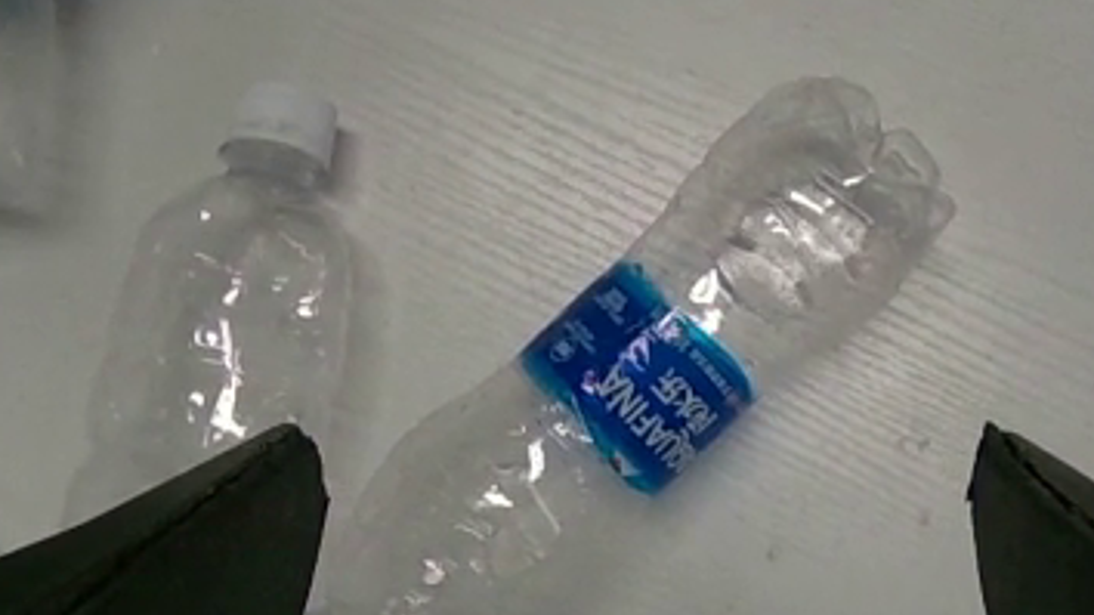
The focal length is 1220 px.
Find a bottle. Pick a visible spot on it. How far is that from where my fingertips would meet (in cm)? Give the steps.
Where the fingertips would meet: pixel (644, 456), depth ~ 14.9 cm
Bottle: pixel (808, 211), depth ~ 35.4 cm
Forward = object depth - fingertip depth = 35.4 - 14.9 = 20.5 cm
Right of the fingertips ~ 3.9 cm
Down from the fingertips ~ -4.9 cm
Total distance = sqrt(forward**2 + right**2 + down**2) = sqrt(20.5**2 + 3.9**2 + (-4.9)**2) = 21.4 cm
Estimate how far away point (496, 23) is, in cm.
39.4
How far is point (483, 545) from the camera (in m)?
0.364
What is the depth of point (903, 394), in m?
0.376
